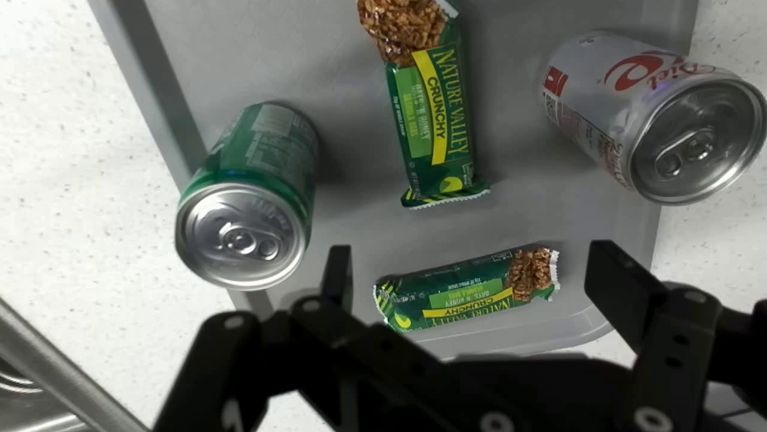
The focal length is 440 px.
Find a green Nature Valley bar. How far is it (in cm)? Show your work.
Position in the image: (467, 293)
Edges: (377, 309), (557, 268)
Span in the image = sqrt((557 - 377)^2 + (309 - 268)^2) = 185 px
Real span: about 13.4 cm
Distance = focal length * real span / span in the image = 440 * 13.4 / 185 = 31.9 cm
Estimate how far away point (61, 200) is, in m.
0.287
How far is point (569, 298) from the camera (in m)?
0.355
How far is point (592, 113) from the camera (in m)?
0.197
